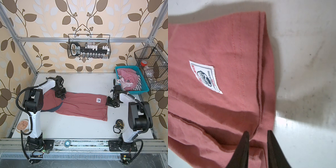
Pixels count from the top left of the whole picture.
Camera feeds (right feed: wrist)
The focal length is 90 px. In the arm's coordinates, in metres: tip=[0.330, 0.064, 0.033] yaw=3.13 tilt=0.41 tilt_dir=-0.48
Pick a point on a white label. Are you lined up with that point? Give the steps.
White label: at (206, 77)
Where the gripper would land: (263, 122)
Error right in the picture ≈ -0.073 m
Error up in the picture ≈ 0.048 m
Picture right, in the arm's axes = (cos(yaw), sin(yaw)) = (cos(3.13), sin(3.13)) = (-1.000, 0.012)
Picture up, in the arm's axes = (-sin(yaw), cos(yaw)) = (-0.012, -1.000)
Move = error right × picture right + error up × picture up = -0.073 × (-1.000, 0.012) + 0.048 × (-0.012, -1.000) = (0.072, -0.049) m
Target = tip + move = (0.330, 0.064) + (0.072, -0.049) = (0.402, 0.015) m
Length of the move = √(0.072² + (-0.049)²) = 0.087 m
Lined up (within 0.02 m)? 0.087 ≥ 0.02, so no
